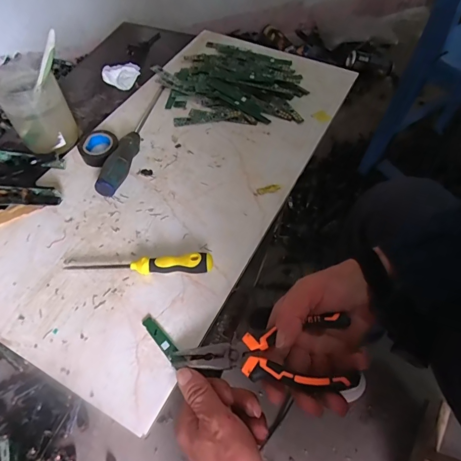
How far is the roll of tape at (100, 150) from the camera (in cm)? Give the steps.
Edges: (110, 131), (85, 163)
Real size across the view ≈ 5.5 cm
Apparent size = √((110 − 85)² + (163 − 131)²) = 41 px
Focal length ≈ 360 px
Depth = focal length × real size / apparent size = 360 × 5.5 / 41 = 48.3 cm
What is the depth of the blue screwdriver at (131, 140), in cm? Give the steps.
Edges: (162, 85), (106, 197)
Real size across the view ≈ 17.6 cm
Apparent size = √((162 − 106)² + (197 − 85)²) = 125 px
Depth = focal length × real size / apparent size = 360 × 17.6 / 125 = 50.7 cm
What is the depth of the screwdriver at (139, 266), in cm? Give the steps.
Edges: (64, 266), (213, 264)
Real size across the view ≈ 16.1 cm
Apparent size = √((213 − 64)² + (266 − 264)²) = 149 px
Depth = focal length × real size / apparent size = 360 × 16.1 / 149 = 38.9 cm
